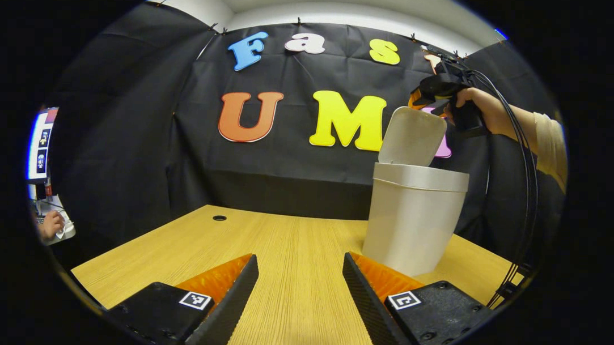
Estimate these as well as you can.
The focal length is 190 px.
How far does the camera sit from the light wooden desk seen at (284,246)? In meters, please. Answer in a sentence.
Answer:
I'd estimate 0.43 m.
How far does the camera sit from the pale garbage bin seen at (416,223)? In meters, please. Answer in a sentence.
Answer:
I'd estimate 0.27 m.
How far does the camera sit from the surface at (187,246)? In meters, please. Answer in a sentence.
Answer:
I'd estimate 0.34 m.
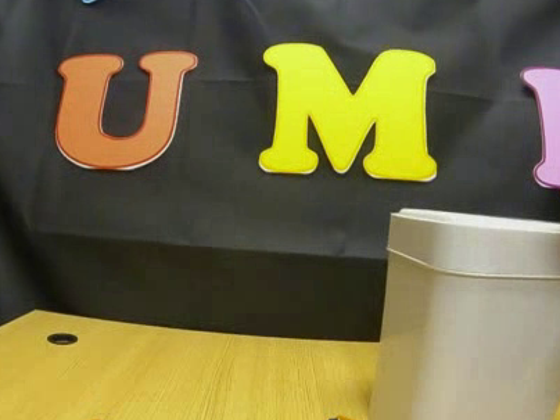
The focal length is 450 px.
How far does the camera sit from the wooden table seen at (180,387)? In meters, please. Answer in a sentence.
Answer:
I'd estimate 0.51 m.
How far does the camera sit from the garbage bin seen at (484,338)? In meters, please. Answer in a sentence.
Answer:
I'd estimate 0.32 m.
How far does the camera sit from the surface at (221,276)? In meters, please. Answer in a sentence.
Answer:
I'd estimate 0.77 m.
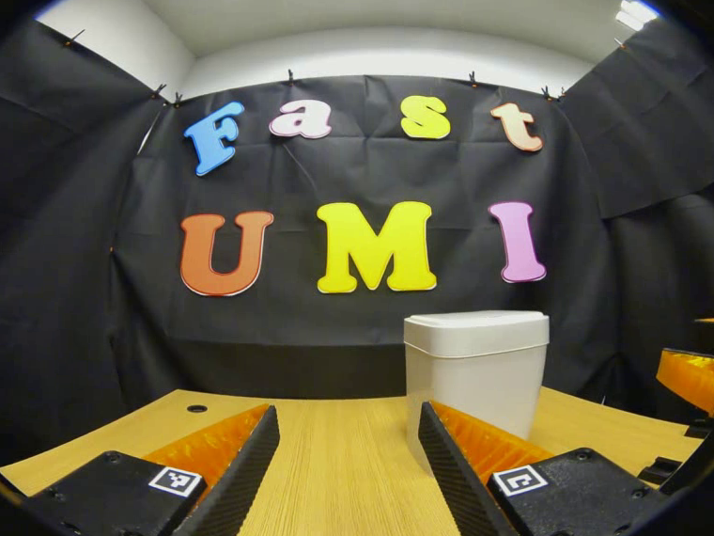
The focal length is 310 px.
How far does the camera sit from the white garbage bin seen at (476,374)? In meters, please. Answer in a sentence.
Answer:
I'd estimate 0.32 m.
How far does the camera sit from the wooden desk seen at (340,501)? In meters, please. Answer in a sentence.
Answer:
I'd estimate 0.27 m.
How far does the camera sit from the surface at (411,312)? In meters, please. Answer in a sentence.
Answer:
I'd estimate 0.81 m.
